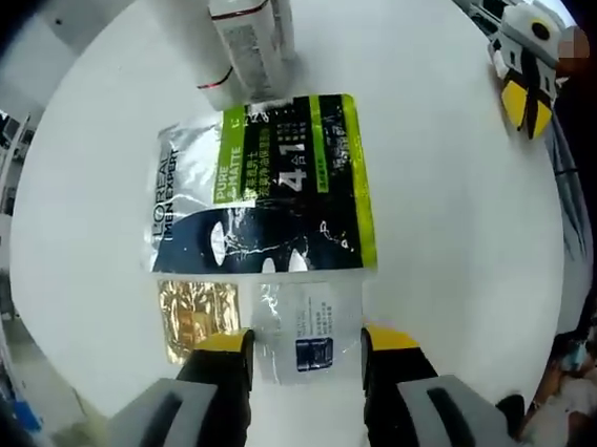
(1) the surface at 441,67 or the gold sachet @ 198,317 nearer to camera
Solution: gold sachet @ 198,317
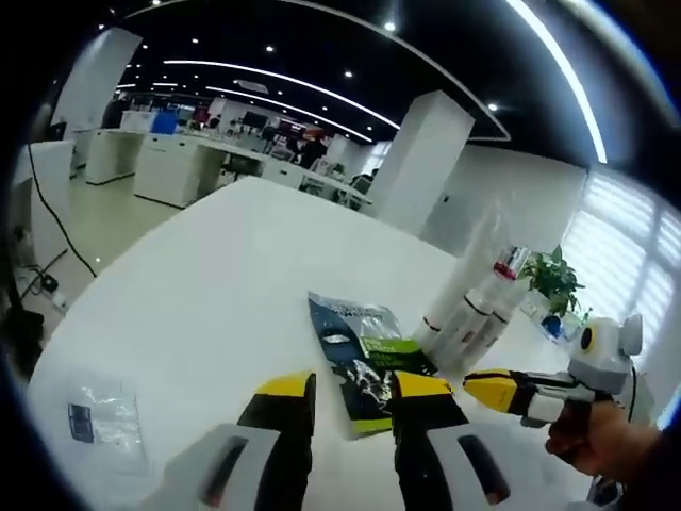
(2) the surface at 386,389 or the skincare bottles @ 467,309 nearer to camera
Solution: surface at 386,389
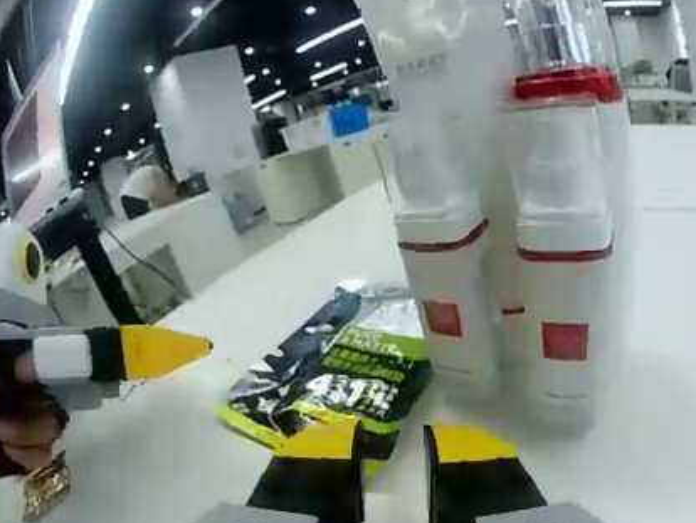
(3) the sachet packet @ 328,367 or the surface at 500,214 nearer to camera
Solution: surface at 500,214
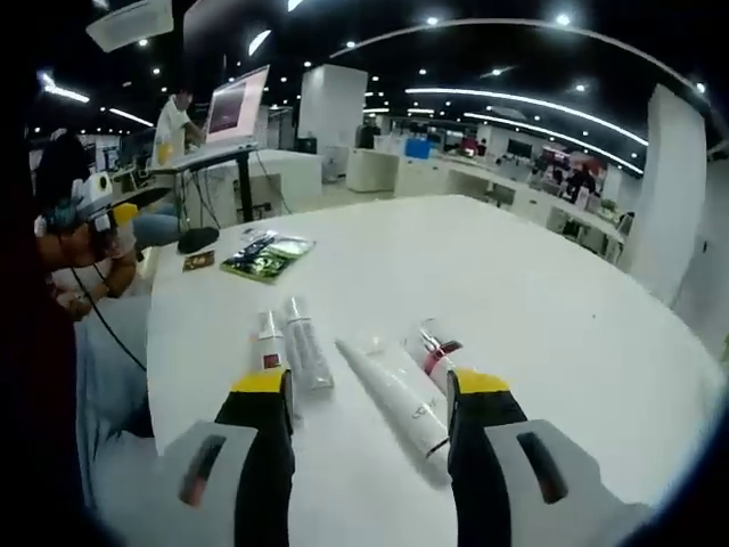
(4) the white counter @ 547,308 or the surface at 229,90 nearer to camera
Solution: white counter @ 547,308
